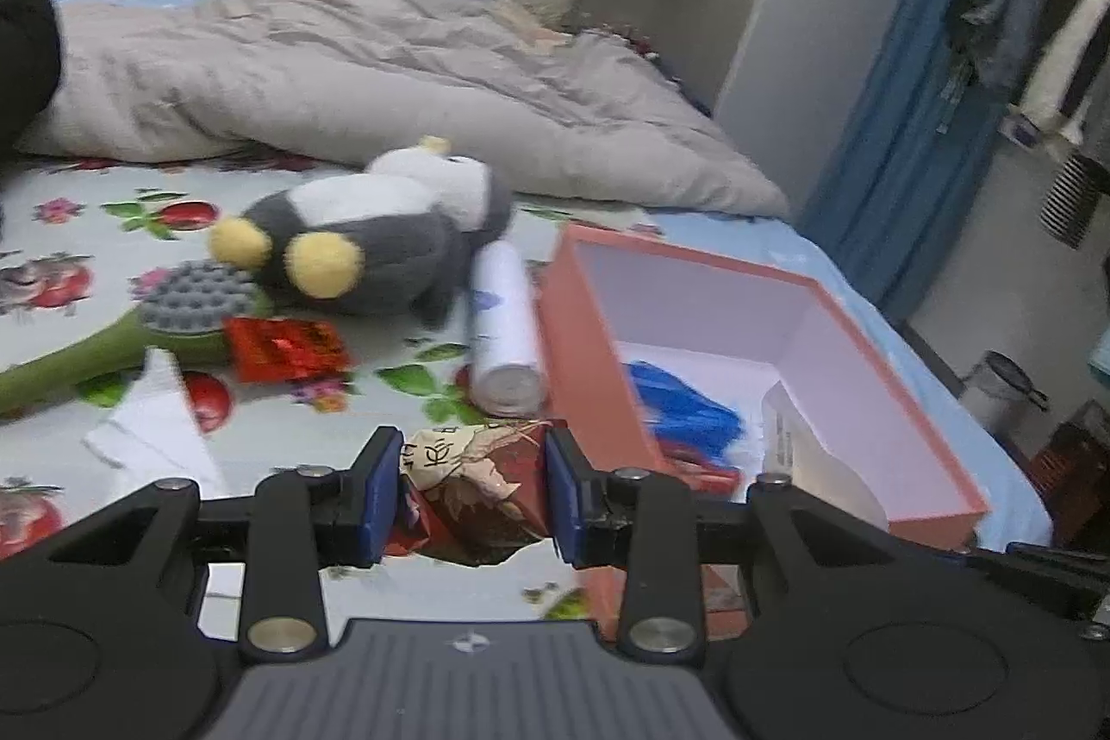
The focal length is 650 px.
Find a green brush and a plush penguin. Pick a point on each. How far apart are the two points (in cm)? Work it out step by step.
Green brush: pixel (181, 317), depth ≈ 45.3 cm
Plush penguin: pixel (387, 240), depth ≈ 50.1 cm
Gap in the image plane ≈ 16.5 cm
Depth gap = 50.1 - 45.3 = 4.8 cm
Distance = sqrt(gap in the image plane^2 + depth gap^2) = sqrt(16.5^2 + 4.8^2) = 17.2 cm
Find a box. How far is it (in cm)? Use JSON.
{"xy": [736, 329], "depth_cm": 66.0}
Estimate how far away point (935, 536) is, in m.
0.36
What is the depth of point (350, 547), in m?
0.10
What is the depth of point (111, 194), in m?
0.63
